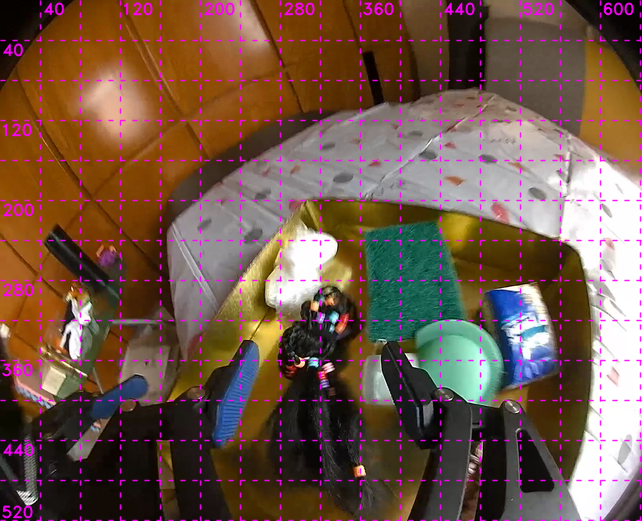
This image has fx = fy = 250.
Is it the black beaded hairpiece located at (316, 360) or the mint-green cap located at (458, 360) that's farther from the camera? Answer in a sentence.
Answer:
The black beaded hairpiece lies farther out.
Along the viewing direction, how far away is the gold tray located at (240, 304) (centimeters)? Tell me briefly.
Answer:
Around 20.7 centimeters.
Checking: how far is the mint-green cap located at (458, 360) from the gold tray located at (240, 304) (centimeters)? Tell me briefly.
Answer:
roughly 17.4 centimeters
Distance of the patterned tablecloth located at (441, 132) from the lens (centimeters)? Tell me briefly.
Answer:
Looks like 35.3 centimeters.
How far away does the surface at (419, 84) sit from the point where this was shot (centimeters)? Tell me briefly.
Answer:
About 93.4 centimeters from the camera.
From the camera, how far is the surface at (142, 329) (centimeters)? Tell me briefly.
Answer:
Looks like 70.7 centimeters.
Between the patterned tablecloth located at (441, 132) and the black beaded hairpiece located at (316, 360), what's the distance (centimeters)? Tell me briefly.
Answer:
Somewhere around 43.7 centimeters.
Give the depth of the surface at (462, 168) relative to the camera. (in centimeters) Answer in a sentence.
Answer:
It's 28.0 centimeters away.
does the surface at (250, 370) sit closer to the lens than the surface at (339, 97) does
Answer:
yes
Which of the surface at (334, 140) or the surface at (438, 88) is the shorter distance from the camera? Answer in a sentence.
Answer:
The surface at (334, 140) is nearer.
